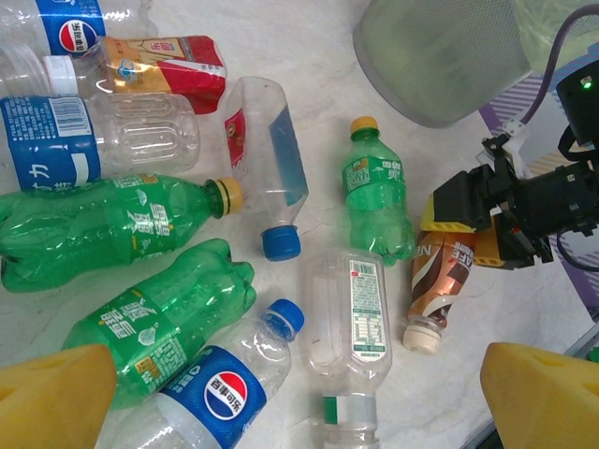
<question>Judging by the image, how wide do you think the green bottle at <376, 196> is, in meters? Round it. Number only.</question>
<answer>0.06</answer>
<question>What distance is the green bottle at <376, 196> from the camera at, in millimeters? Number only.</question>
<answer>348</answer>
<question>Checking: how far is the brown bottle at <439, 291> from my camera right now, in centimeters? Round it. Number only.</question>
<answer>35</answer>
